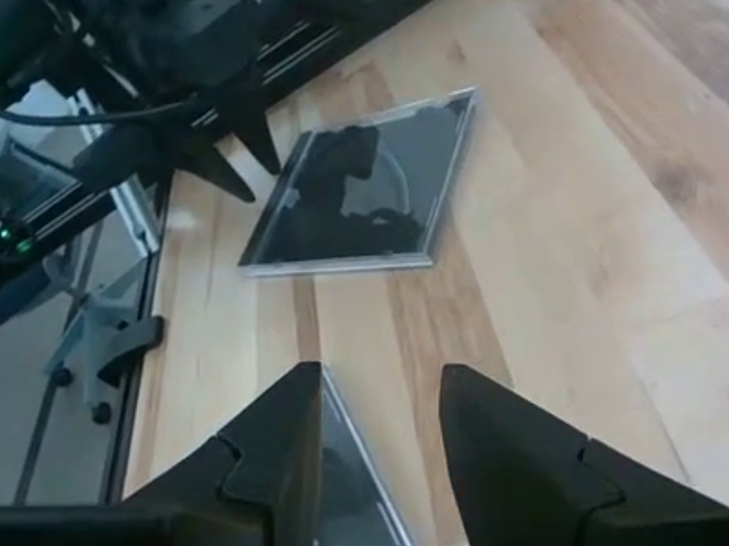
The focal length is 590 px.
From the look of it, the spot at pixel x=19, y=462 is 195.4 cm from the camera.
From where the picture was taken, the spot at pixel x=671, y=199 is about 26.4 cm away.
In this photo, of the spot at pixel x=572, y=79 and the spot at pixel x=536, y=484, the more distant one is the spot at pixel x=572, y=79.
From the lens, the spot at pixel x=119, y=335 is about 42.3 cm away.
From the lens, the spot at pixel x=485, y=258 is about 29.9 cm away.
